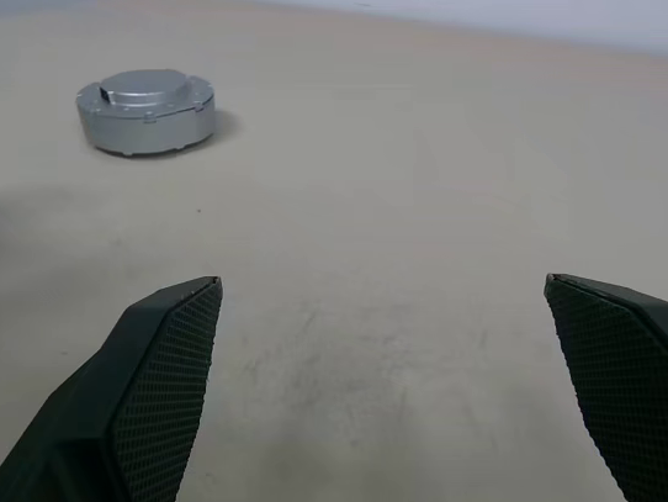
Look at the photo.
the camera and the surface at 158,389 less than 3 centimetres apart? nope
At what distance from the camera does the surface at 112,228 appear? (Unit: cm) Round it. 25 centimetres
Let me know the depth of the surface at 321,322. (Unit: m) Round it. 0.20 metres
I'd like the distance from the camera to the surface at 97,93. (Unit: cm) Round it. 31 centimetres
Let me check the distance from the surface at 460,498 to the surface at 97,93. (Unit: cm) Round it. 31 centimetres
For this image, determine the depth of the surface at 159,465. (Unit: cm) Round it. 7 centimetres
